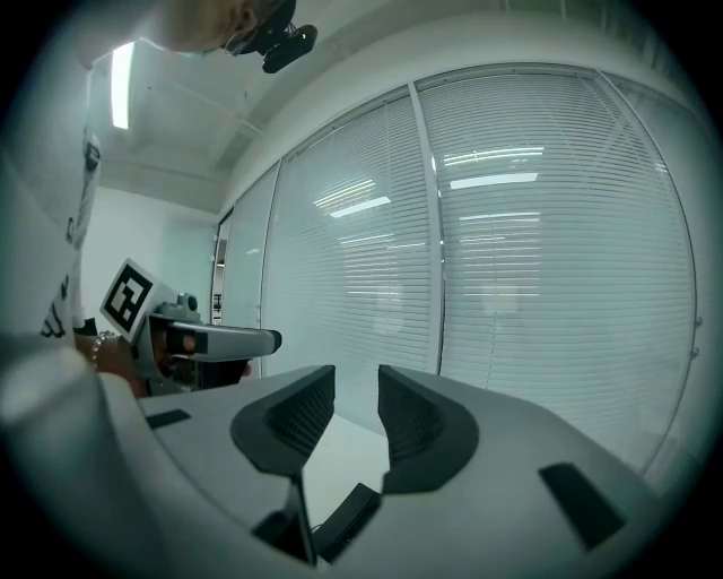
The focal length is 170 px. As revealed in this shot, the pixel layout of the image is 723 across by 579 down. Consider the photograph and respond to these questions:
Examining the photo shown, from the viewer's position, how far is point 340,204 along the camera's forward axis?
0.771 m

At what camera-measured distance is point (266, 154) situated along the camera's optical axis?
1.444m

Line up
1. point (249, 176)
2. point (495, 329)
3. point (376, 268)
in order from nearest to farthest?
point (495, 329) → point (376, 268) → point (249, 176)

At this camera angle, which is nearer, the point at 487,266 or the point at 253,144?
the point at 487,266

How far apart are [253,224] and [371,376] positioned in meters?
1.536

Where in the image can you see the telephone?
[346, 515]

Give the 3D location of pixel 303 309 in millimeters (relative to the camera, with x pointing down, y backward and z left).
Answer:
(121, -862, 308)

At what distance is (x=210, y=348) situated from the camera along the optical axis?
0.106 meters

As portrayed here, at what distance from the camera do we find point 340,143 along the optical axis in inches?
32.42

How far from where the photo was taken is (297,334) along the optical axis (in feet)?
2.864

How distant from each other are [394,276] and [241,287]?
4.707ft

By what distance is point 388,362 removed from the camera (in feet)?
1.948

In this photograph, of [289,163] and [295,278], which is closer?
[295,278]

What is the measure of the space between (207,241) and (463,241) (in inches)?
136.85

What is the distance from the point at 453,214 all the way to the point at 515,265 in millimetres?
250

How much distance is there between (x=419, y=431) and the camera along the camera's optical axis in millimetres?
63

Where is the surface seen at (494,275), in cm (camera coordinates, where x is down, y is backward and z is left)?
(-3.2, -42.9, -38.8)

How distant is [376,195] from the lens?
2.179 feet
